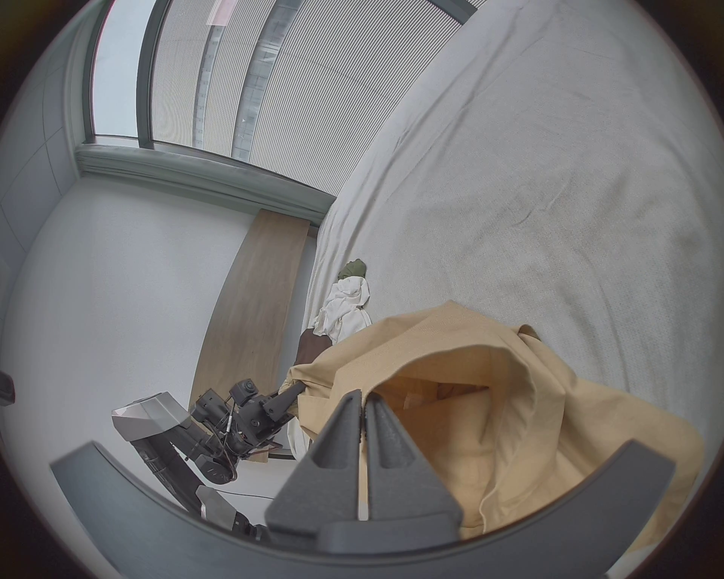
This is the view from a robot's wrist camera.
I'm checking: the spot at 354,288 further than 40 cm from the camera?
yes
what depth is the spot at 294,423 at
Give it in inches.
roughly 27.3 in
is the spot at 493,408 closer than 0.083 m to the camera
no
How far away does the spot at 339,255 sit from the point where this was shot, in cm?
roughly 74.7 cm
